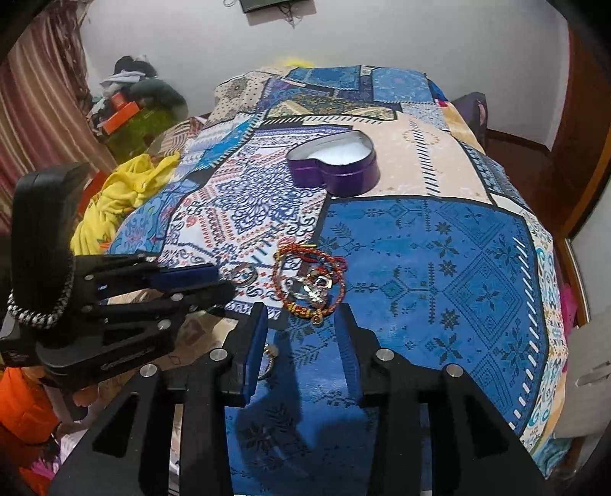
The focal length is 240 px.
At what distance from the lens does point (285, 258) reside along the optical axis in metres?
0.19

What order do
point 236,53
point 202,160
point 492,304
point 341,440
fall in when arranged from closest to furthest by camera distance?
point 341,440
point 492,304
point 202,160
point 236,53

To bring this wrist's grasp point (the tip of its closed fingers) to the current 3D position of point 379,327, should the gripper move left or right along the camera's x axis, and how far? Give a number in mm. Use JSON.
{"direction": "right", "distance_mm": 49}

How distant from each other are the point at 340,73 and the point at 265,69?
280mm

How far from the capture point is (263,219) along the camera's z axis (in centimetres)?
23.9

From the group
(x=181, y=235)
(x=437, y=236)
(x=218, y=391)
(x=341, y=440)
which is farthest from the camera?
(x=181, y=235)

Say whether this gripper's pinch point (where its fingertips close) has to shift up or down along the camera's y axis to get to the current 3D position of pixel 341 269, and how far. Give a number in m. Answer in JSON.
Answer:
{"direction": "up", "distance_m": 0.024}

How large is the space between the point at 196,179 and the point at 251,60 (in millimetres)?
1447

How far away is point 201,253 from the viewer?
20.7 cm

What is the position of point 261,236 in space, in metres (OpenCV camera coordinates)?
(-0.034, -0.015, 0.223)

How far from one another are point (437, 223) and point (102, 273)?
0.859 feet

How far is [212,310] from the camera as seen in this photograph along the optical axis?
0.17 metres

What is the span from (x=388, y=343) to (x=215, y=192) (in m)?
0.25

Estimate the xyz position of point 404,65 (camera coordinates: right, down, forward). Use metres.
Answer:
(0.660, -1.158, 1.002)

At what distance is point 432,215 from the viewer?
6.86 inches

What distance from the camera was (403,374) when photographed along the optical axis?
2.56 inches

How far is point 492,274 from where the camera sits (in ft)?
0.42

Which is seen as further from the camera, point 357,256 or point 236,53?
point 236,53

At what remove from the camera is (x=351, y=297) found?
0.15m

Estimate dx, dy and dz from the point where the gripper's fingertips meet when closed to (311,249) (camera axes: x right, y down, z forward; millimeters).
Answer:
(9, -39, 51)

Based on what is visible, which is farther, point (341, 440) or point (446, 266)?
point (446, 266)

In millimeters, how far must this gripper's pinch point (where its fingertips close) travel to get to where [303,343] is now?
21

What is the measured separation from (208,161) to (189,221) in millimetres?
146

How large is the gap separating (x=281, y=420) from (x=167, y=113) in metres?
2.02

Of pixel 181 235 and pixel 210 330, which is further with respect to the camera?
pixel 181 235

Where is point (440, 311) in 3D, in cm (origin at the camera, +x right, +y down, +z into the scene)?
(9.0, 3.7, 12.6)

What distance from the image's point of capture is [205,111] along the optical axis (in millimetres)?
1509
